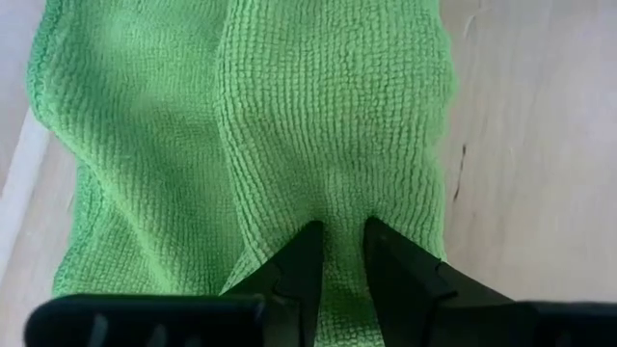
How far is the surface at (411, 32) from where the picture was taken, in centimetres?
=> About 10.2 centimetres
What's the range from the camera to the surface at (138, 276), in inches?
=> About 4.3 inches
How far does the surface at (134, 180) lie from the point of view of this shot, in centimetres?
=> About 10.7 centimetres
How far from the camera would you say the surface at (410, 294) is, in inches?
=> About 2.6 inches
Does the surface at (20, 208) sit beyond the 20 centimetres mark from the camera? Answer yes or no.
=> No
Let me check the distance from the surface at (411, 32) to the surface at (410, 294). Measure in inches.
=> About 3.2 inches
